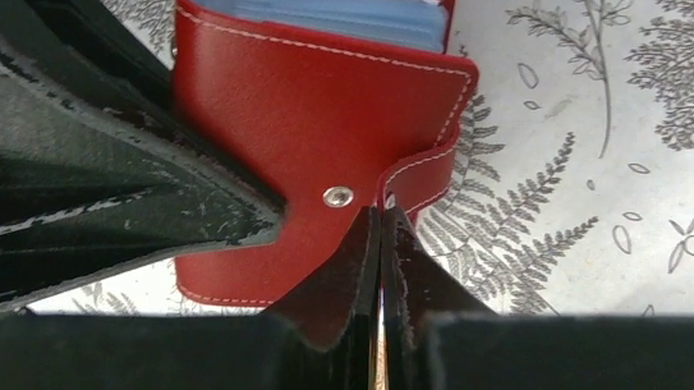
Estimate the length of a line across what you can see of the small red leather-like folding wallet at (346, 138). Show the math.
Actual span ≈ 6.7 cm
Edge pixels: (210, 138), (456, 138)
Span in the image = 456 - 210 = 246 px
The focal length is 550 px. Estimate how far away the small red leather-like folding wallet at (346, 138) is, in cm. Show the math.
Distance from the camera = focal length × actual span / span in the image = 550 × 6.7 / 246 = 15.0 cm
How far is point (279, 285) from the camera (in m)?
0.182
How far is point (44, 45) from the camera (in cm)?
10.6
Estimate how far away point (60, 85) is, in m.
0.106
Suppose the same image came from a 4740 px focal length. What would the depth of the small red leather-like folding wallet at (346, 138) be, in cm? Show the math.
Distance from the camera = focal length × actual span / span in the image = 4740 × 6.7 / 246 = 129.1 cm
